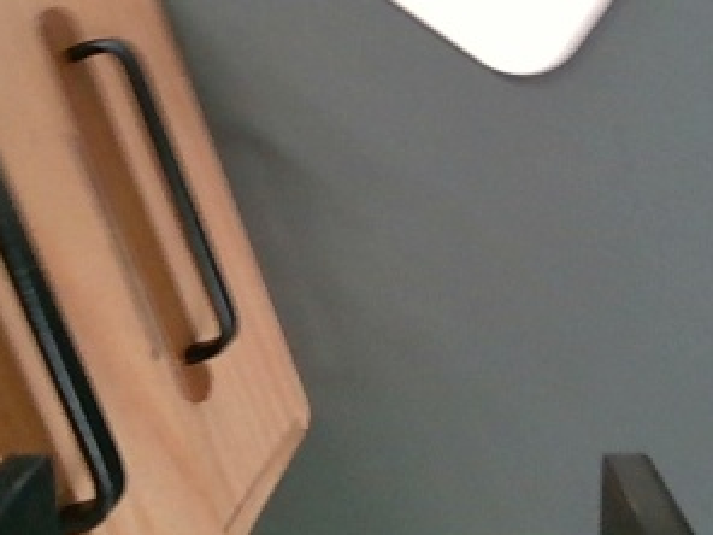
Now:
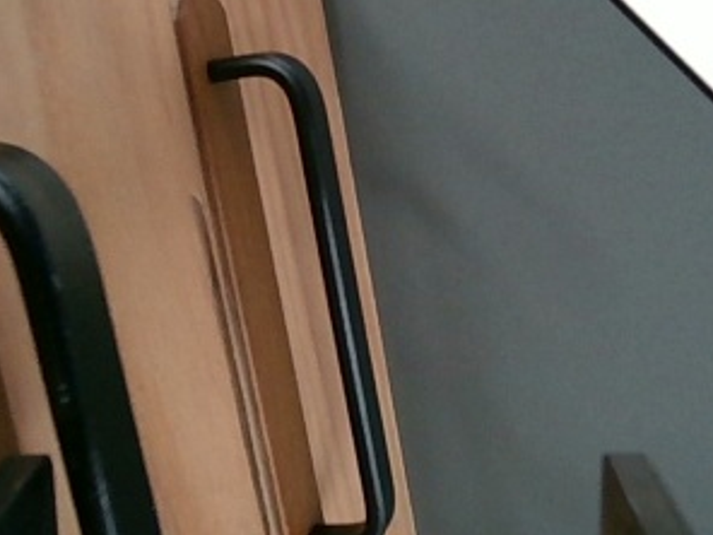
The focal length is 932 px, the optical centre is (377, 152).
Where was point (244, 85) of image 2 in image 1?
[93, 61]
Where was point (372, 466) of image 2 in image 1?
[215, 290]
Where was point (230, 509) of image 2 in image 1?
[116, 314]
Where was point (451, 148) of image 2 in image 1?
[269, 97]
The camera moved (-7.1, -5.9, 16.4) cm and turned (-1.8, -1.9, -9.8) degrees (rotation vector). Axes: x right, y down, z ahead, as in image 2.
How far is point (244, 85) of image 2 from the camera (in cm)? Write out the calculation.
Same point in image 1: (93, 61)
Lens distortion: small
Corrected for the turn = (93, 61) rotated by (1.8, 1.9, 9.8) degrees = (147, -12)
Parallax in x = 147 − 244 = -97 px
Pixels from centre = 147 − 377 = -230 px
Depth = (focal length × move right − pixels from centre × move ahead) ÷ parallax = (932 × (-7.1) − (-230) × 16.4) ÷ (-97) = (-6617.2 − (-3772)) ÷ (-97) = -2845.2 ÷ (-97) = 29.3 cm
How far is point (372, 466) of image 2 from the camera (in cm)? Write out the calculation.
Same point in image 1: (215, 290)
Lens distortion: small
Corrected for the turn = (215, 290) rotated by (1.8, 1.9, 9.8) degrees = (229, 233)
Parallax in y = 233 − 466 = -233 px
Pixels from centre = 233 − 152 = 81 px
Depth = (focal length × move down − pixels from centre × move ahead) ÷ parallax = (932 × (-5.9) − 81 × 16.4) ÷ (-233) = (-5498.8 − 1328.4) ÷ (-233) = -6827.2 ÷ (-233) = 29.3 cm
